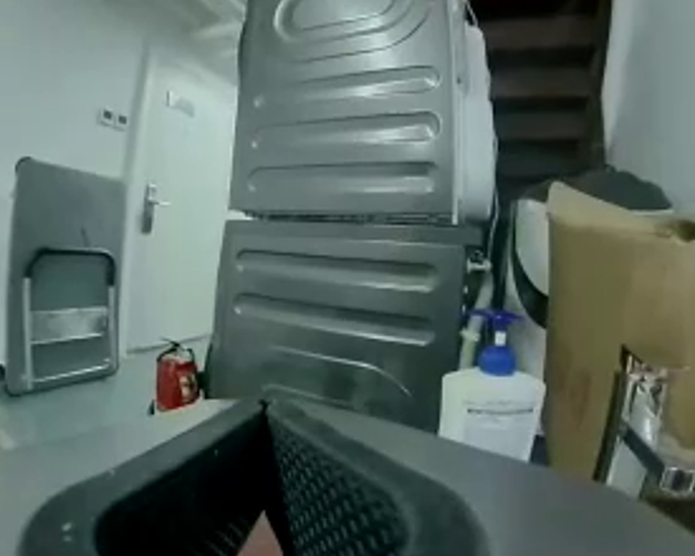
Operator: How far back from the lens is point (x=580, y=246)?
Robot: The depth is 22.8 inches.
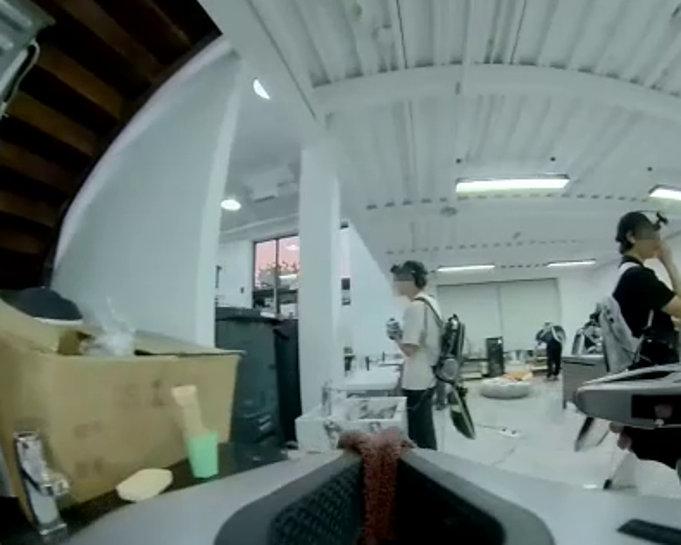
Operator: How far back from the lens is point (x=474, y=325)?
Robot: The depth is 196.9 inches.
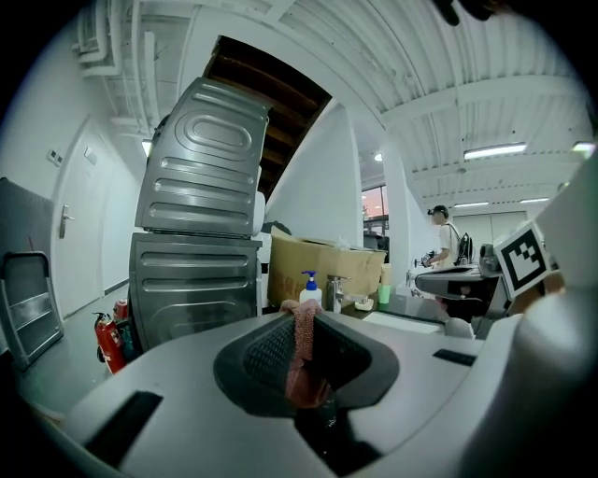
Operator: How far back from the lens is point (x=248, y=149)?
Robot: The depth is 23.3 inches.
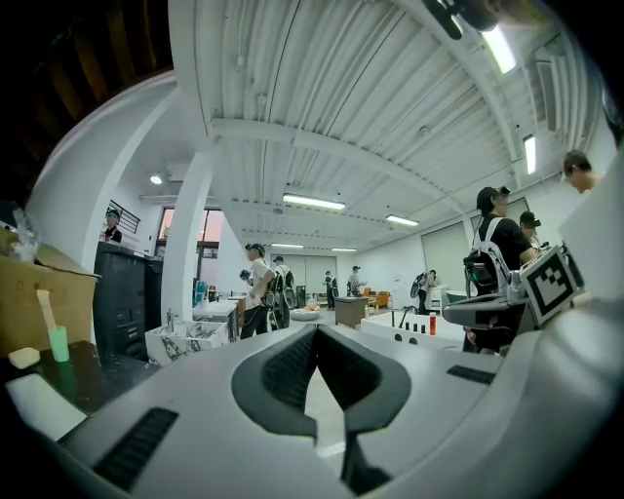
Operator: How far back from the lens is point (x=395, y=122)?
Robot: The depth is 53.1 inches.
